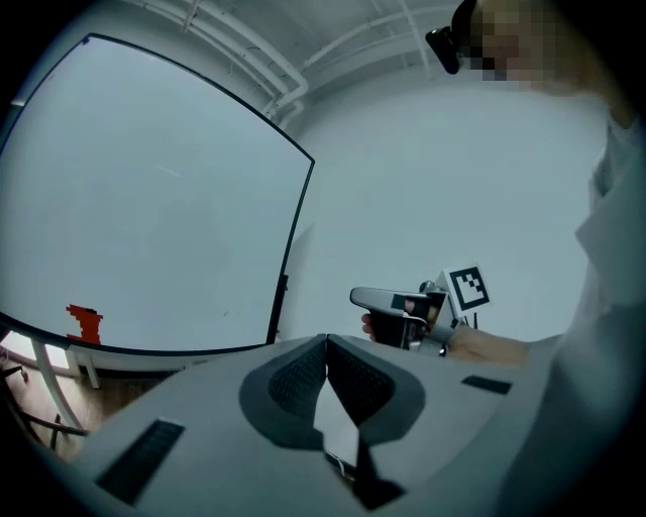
**Question:** Kindly provide the distance between the point at [245, 294] and the point at [262, 185].
Options: 25.5 cm | 42.1 cm
**Answer:** 42.1 cm

**Question:** Please estimate how far the point at [345, 314] lies from the point at [225, 314].
Options: 33.7 cm | 20.4 cm | 55.5 cm
**Answer:** 55.5 cm

**Question:** Which is farther away in this picture, the point at [199, 141] or the point at [323, 238]?
Options: the point at [199, 141] | the point at [323, 238]
**Answer:** the point at [323, 238]

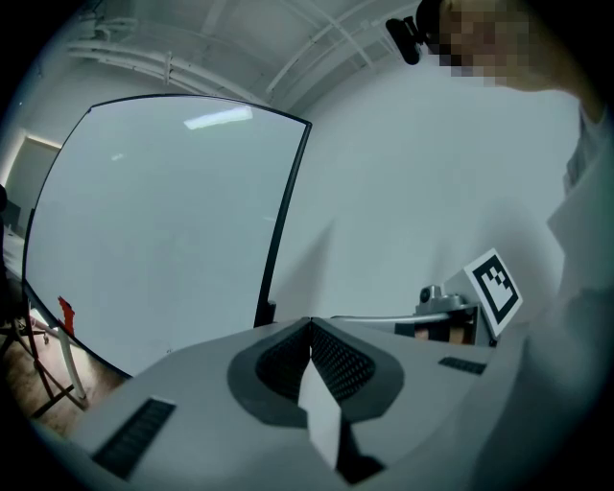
**Question:** Kindly provide the distance between the point at [272, 222] and the point at [318, 267].
Options: 23.1 cm | 134.5 cm | 41.5 cm | 74.7 cm
**Answer:** 41.5 cm

**Question:** Please estimate how far the point at [436, 231] lies from the point at [270, 227].
Options: 75.6 cm | 50.8 cm
**Answer:** 50.8 cm

**Question:** Which is farther away in this picture, the point at [270, 227] or the point at [395, 207]?
Options: the point at [395, 207] | the point at [270, 227]
**Answer:** the point at [395, 207]

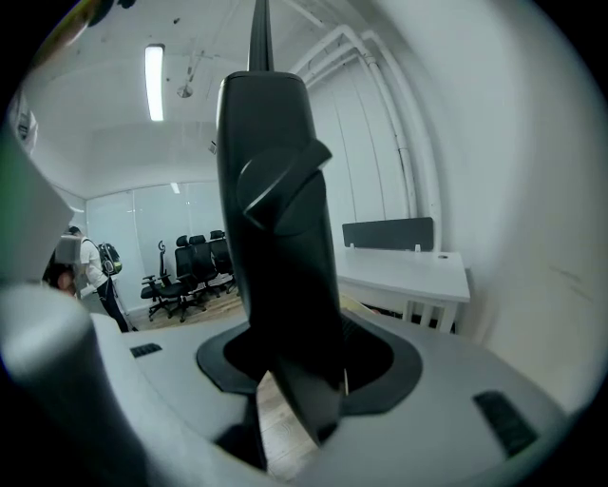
**Question:** Kindly provide the distance between the point at [195, 230] and the point at [385, 160].
Options: 350.1 cm | 195.5 cm
**Answer:** 350.1 cm

**Question:** Please estimate how far the point at [190, 176] lies from the point at [367, 254].
Options: 368.7 cm | 582.7 cm
**Answer:** 368.7 cm

**Question:** Which is farther away in this picture, the point at [367, 254] or the point at [190, 176]?
Options: the point at [190, 176] | the point at [367, 254]
**Answer:** the point at [190, 176]

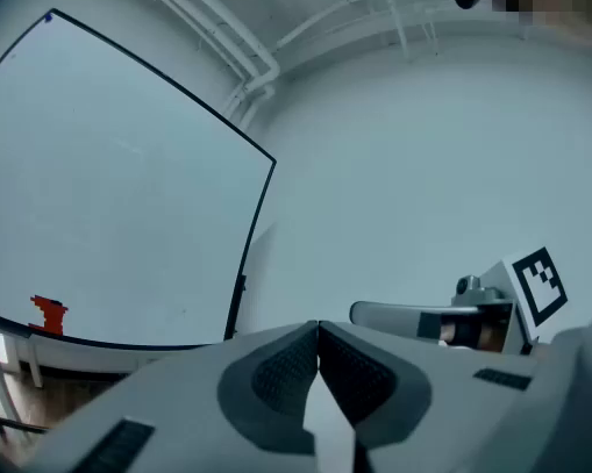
**Question:** Kindly provide the distance between the point at [439, 141] and the point at [400, 259].
Options: 18.2 cm | 65.8 cm | 34.6 cm
**Answer:** 65.8 cm

**Question:** Please estimate how far the point at [194, 194] lies from the point at [256, 163].
Options: 3.9 cm | 31.4 cm | 15.7 cm | 7.8 cm
**Answer:** 31.4 cm

